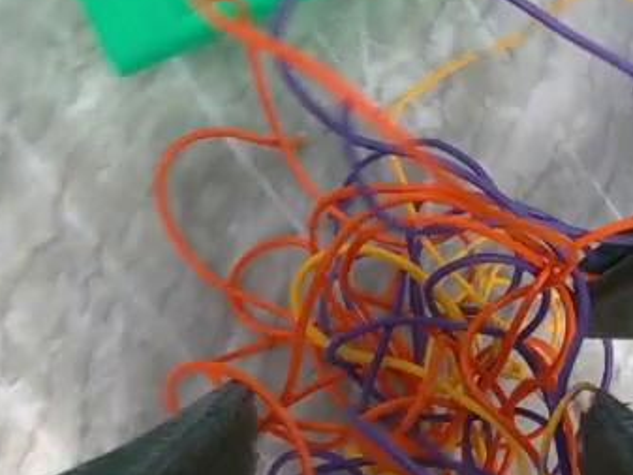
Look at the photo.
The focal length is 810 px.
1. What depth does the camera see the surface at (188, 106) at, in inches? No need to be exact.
The surface at (188, 106) sits about 8 in away.
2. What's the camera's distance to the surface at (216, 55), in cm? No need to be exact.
21 cm or so.
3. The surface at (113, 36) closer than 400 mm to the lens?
Yes
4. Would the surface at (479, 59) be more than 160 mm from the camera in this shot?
Yes
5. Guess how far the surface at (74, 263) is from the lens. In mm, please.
194 mm.
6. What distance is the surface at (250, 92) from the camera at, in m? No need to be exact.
0.21 m or so.
